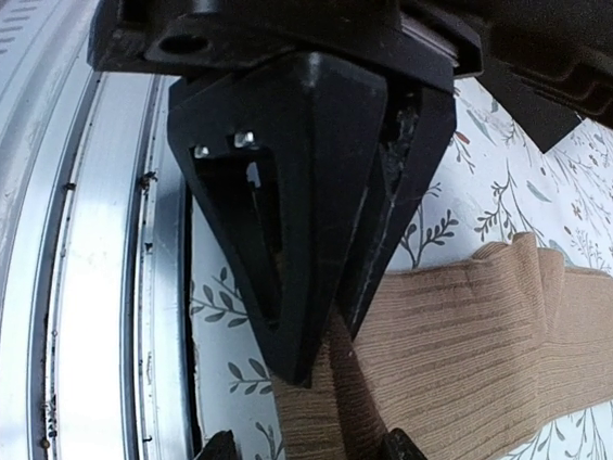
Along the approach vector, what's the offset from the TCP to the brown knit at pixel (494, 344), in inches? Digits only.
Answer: 1.8
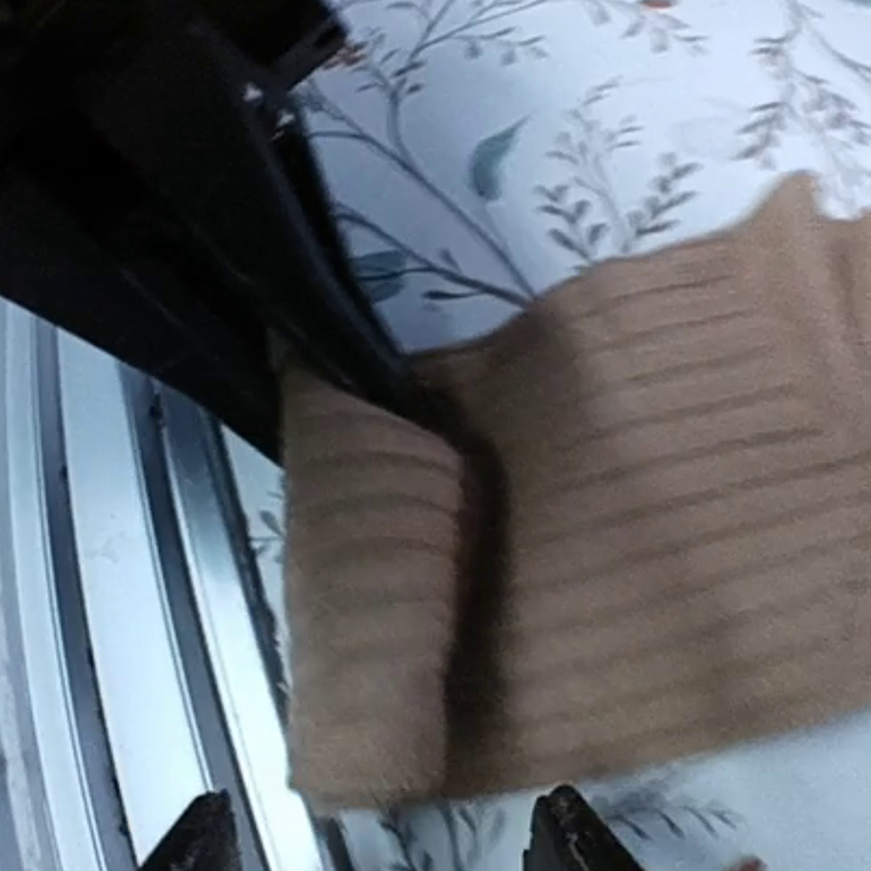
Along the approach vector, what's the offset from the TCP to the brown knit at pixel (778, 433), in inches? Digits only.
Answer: 1.6
